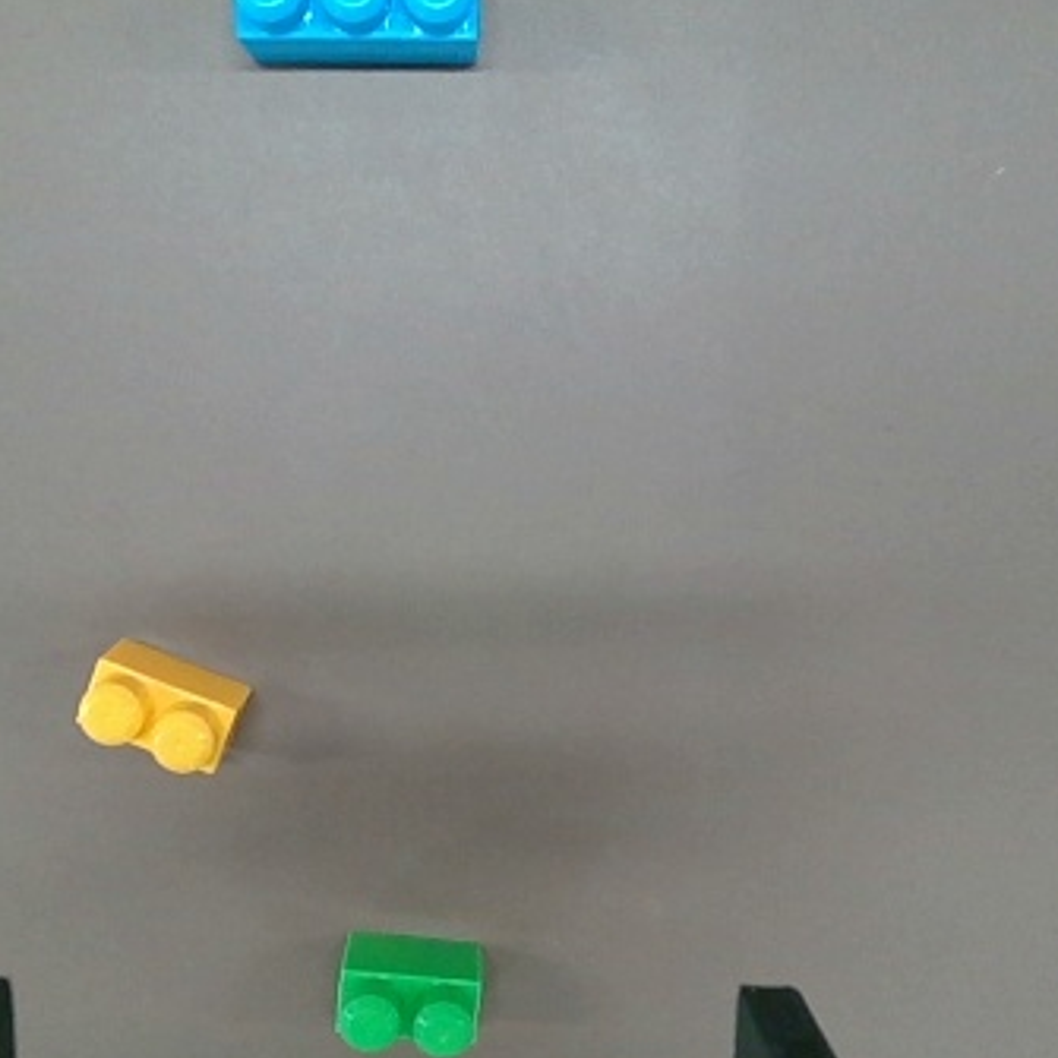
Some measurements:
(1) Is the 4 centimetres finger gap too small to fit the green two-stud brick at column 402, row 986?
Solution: Yes.
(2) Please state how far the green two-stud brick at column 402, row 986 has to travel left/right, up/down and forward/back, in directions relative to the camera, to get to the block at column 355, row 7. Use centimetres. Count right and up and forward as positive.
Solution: [-1.5, 39.5, -7.4]
